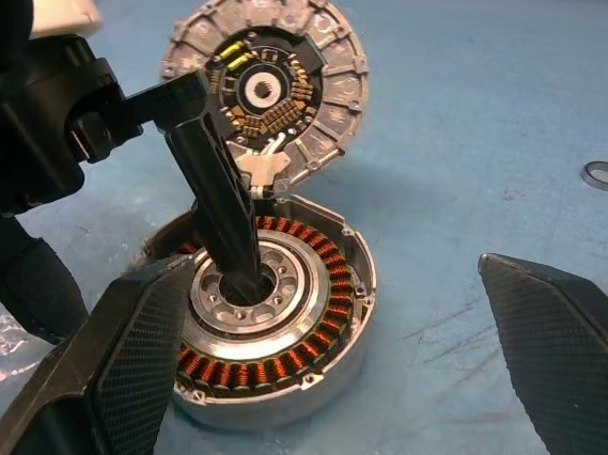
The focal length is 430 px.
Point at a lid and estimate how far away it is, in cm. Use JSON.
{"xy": [283, 58], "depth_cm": 18.4}
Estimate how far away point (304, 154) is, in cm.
18.9
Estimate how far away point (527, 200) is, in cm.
22.1
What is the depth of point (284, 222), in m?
0.186
